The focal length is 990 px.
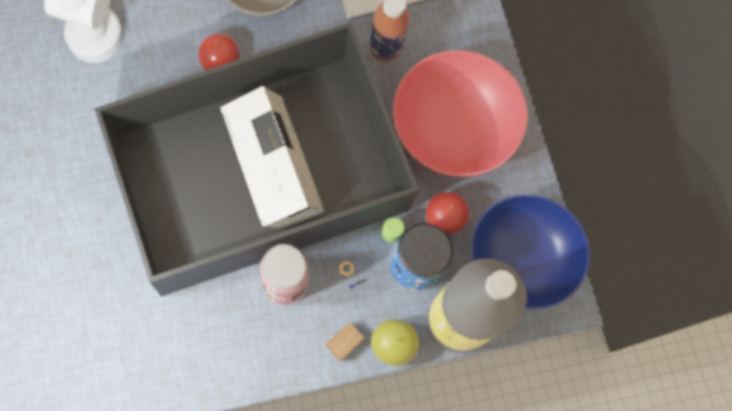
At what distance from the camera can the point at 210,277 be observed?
4.569 feet

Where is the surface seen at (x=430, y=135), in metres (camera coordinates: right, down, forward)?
(0.093, -0.104, 1.485)

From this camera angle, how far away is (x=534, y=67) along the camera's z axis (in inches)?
91.85

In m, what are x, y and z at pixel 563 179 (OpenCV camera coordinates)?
(0.442, -0.060, 2.317)

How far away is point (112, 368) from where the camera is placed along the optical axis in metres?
1.37

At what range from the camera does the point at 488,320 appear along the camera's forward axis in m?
1.17

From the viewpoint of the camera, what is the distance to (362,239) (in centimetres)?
144.3

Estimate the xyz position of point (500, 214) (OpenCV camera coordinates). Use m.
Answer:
(0.189, 0.013, 1.440)

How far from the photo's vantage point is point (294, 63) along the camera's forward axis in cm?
144.5

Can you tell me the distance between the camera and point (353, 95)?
1.49 m

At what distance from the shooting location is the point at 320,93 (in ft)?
4.89

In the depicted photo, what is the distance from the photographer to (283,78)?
1.49 meters
